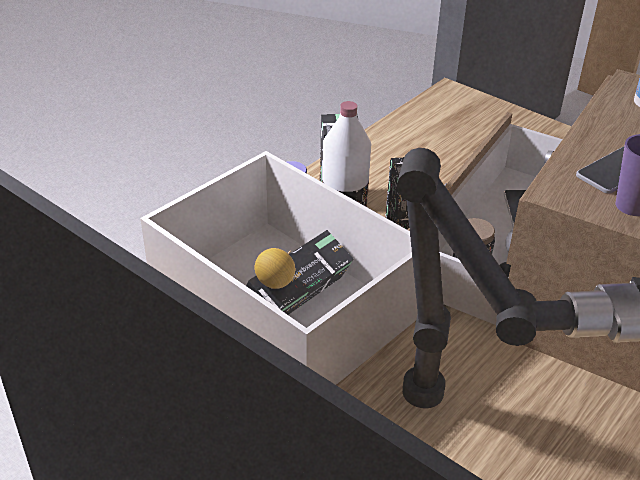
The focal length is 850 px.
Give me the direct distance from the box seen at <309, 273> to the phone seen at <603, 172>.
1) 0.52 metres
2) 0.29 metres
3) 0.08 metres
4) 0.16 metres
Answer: 1)
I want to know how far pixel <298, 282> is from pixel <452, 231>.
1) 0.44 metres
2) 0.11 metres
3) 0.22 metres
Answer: 1)
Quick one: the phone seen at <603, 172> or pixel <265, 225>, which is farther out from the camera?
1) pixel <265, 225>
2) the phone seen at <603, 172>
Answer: 1)
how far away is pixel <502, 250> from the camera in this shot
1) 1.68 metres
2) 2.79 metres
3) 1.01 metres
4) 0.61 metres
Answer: 1)
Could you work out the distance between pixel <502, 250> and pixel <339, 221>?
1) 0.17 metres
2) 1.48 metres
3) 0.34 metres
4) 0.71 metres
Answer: 3)
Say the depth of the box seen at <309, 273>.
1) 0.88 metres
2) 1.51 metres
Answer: 2)
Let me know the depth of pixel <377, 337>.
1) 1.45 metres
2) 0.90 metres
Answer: 1)
